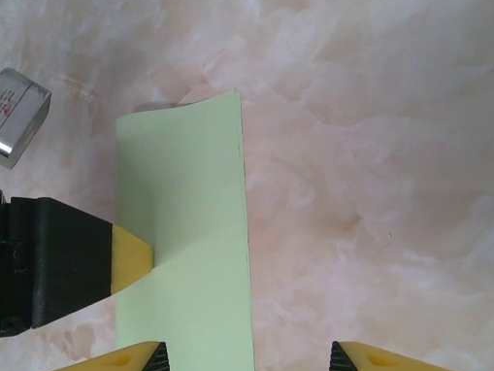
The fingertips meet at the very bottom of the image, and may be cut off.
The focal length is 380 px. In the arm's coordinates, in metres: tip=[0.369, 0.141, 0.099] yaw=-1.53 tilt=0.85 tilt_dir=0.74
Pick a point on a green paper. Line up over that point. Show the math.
Green paper: pixel (181, 172)
Where the gripper would land: (369, 324)
Error right in the image ≈ -0.112 m
Error up in the image ≈ 0.086 m
Image right, in the arm's axes = (cos(yaw), sin(yaw)) = (cos(-1.53), sin(-1.53)) = (0.041, -0.999)
Image up, in the arm's axes = (-sin(yaw), cos(yaw)) = (0.999, 0.041)
Move = error right * image right + error up * image up = -0.112 * (0.041, -0.999) + 0.086 * (0.999, 0.041) = (0.081, 0.115) m
New position = tip + move = (0.369, 0.141) + (0.081, 0.115) = (0.450, 0.256) m
Distance to move = sqrt(0.081^2 + 0.115^2) = 0.141 m
Lined up before moving (within 0.02 m)? 0.141 >= 0.02, so no
